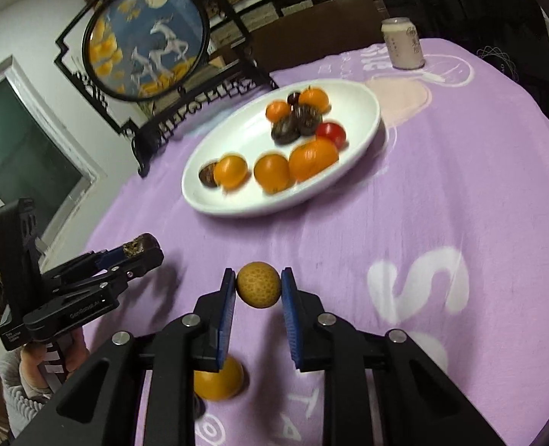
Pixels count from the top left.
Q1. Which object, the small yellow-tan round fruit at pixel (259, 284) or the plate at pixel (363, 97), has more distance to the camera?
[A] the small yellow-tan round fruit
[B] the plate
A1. [B] the plate

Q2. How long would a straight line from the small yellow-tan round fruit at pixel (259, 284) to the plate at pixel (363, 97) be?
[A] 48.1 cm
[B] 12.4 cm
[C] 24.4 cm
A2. [C] 24.4 cm

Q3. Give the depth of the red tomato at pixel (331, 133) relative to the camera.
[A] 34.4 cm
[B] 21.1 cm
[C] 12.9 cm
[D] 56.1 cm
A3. [B] 21.1 cm

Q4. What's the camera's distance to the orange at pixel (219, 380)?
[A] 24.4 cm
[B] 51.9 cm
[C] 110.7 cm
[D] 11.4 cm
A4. [D] 11.4 cm

